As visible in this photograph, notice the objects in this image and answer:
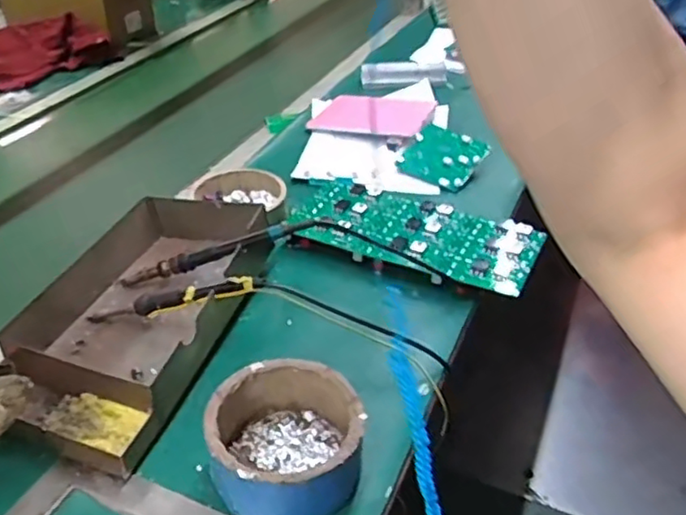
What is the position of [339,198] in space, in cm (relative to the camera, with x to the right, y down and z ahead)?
(-0.5, -7.6, 83.9)

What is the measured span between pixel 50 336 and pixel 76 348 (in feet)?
0.090

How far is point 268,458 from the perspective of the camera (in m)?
0.538

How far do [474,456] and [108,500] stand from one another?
3.439 ft

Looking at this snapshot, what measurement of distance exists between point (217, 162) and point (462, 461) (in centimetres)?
85.2

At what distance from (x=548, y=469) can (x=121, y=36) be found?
53.93 inches

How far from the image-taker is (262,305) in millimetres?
693

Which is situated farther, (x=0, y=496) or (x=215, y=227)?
(x=215, y=227)

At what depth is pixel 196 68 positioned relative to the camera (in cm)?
173.8

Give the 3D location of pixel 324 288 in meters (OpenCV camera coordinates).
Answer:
(-0.023, 0.037, 0.759)

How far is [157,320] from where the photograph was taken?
671 mm

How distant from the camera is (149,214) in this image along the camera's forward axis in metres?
0.786

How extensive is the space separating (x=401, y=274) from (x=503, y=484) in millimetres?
874

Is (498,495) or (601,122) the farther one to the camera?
(498,495)

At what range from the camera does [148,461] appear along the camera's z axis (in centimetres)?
54.8

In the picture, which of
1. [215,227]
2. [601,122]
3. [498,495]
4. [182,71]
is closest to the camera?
[601,122]

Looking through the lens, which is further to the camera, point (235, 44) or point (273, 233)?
point (235, 44)

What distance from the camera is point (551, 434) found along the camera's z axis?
1396 mm

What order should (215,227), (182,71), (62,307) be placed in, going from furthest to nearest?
(182,71) > (215,227) > (62,307)

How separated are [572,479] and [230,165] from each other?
97.4 centimetres

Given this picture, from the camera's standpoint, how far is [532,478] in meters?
1.417

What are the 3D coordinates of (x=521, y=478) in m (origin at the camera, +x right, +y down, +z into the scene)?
(0.386, 0.480, 1.419)

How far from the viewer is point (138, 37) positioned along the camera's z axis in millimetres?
1523
